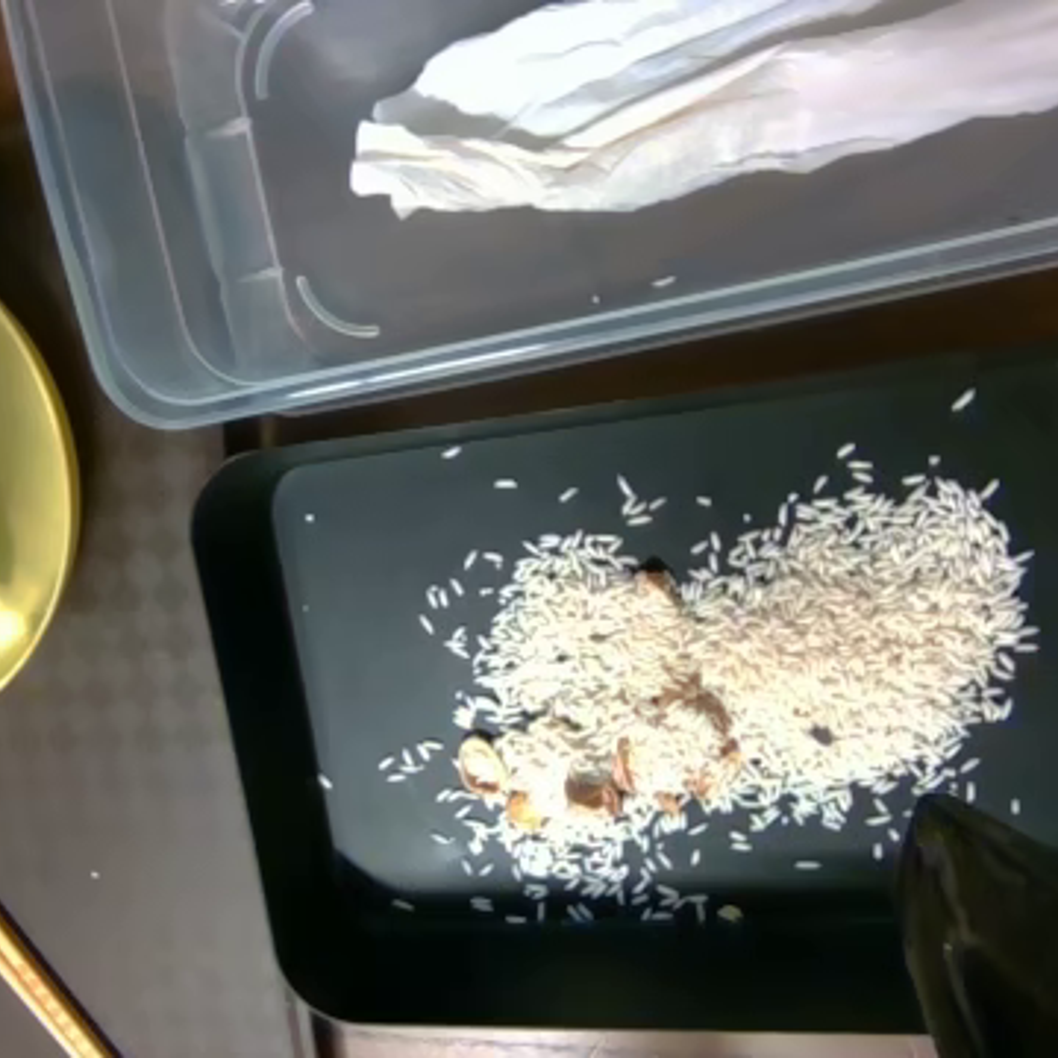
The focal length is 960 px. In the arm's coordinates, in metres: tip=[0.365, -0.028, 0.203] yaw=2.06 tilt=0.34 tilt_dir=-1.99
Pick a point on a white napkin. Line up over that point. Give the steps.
White napkin: at (747, 107)
Where the gripper would land: (562, 531)
Error right in the image ≈ 0.046 m
Error up in the image ≈ 0.117 m
Image right, in the arm's axes = (cos(yaw), sin(yaw)) = (cos(2.06), sin(2.06)) = (-0.470, 0.883)
Image up, in the arm's axes = (-sin(yaw), cos(yaw)) = (-0.883, -0.470)
Move = error right × image right + error up × image up = 0.046 × (-0.470, 0.883) + 0.117 × (-0.883, -0.470) = (-0.125, -0.014) m
New position = tip + move = (0.365, -0.028) + (-0.125, -0.014) = (0.240, -0.042) m
Distance to move = √((-0.125)² + (-0.014)²) = 0.126 m
Lined up already (within 0.02 m)? 0.126 ≥ 0.02, so no
